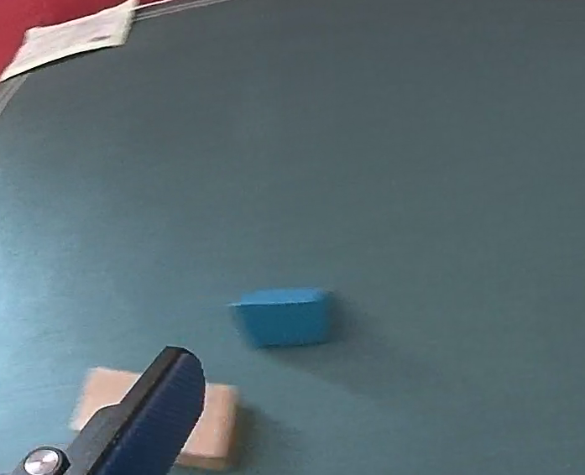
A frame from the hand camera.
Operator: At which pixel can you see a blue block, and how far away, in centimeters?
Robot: 282,315, 18 centimetres
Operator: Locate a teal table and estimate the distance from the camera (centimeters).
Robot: 457,155, 25 centimetres
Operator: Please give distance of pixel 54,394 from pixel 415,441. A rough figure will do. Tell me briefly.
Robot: Roughly 15 centimetres.
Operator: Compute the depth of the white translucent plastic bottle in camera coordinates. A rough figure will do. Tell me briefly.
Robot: I can't tell, because I don't see any white translucent plastic bottle.
